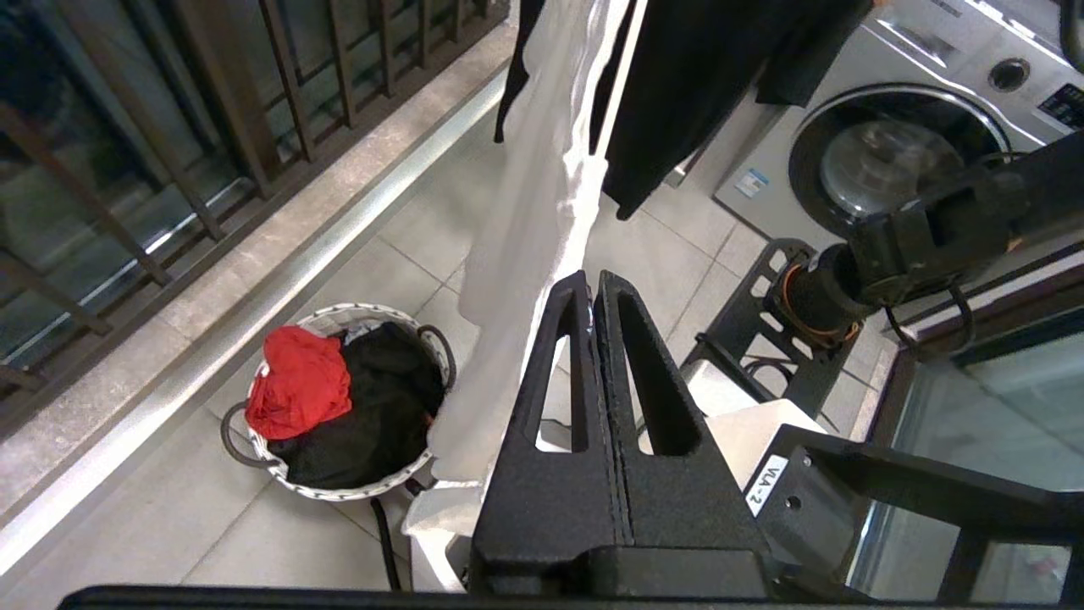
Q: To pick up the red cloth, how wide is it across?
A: 177 mm
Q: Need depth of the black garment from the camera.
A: 1040 mm
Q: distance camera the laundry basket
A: 968 mm
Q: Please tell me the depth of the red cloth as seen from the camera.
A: 980 mm
